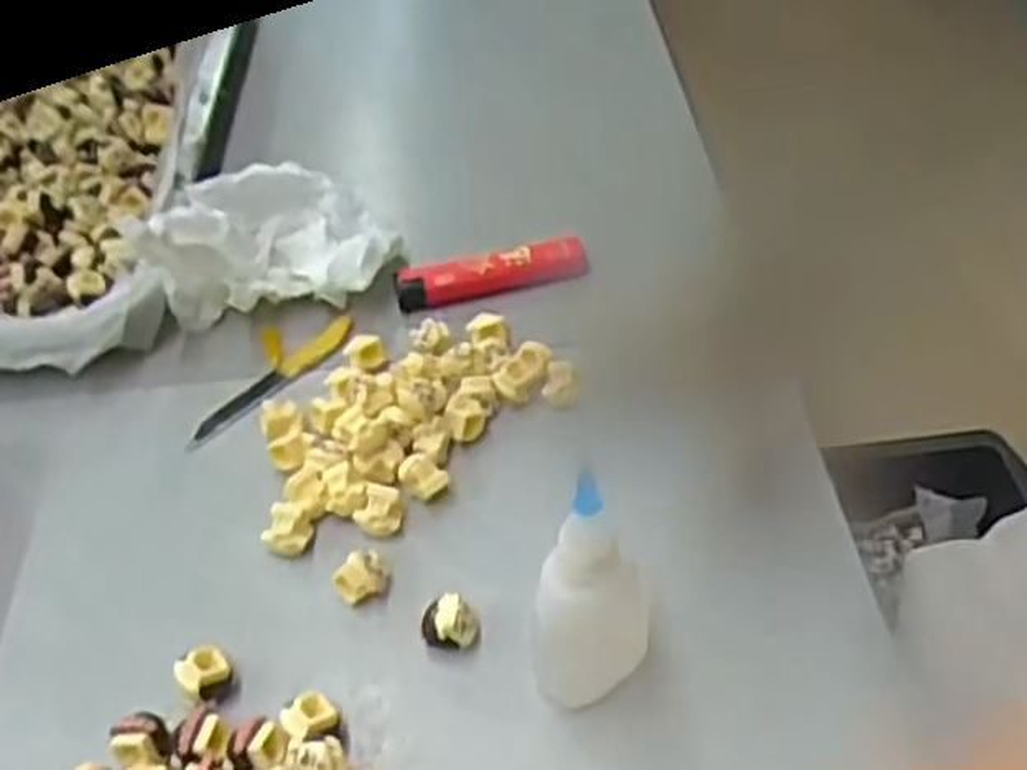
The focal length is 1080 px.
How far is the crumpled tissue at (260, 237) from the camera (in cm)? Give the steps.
Opposite edges: (160, 278), (400, 235)
Physical size parallel to the image plane ≈ 10.0 cm
Size in the image = √((400 - 160)² + (278 - 235)²) = 244 px
Depth = focal length · physical size / size in the image = 1080 · 10.0 / 244 = 44.3 cm
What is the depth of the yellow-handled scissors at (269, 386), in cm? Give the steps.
Opposite edges: (192, 436), (353, 327)
Physical size parallel to the image plane ≈ 7.5 cm
Size in the image = √((353 - 192)² + (436 - 327)²) = 194 px
Depth = focal length · physical size / size in the image = 1080 · 7.5 / 194 = 41.8 cm
